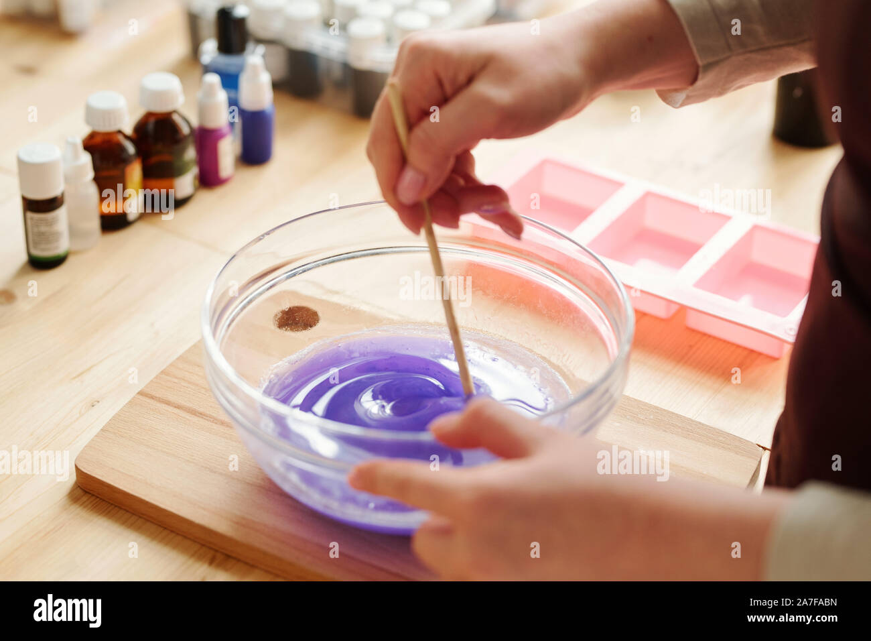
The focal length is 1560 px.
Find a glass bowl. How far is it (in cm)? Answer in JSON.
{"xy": [403, 307], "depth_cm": 79.2}
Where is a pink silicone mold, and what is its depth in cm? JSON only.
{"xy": [677, 250], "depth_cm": 89.9}
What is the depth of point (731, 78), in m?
0.730
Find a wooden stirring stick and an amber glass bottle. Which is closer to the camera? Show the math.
Wooden stirring stick: pixel (431, 243), depth ~ 67.8 cm
Amber glass bottle: pixel (165, 144), depth ~ 89.5 cm
Depths: 67.8 < 89.5
Closer: wooden stirring stick
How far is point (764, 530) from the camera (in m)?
0.570
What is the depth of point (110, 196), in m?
0.883
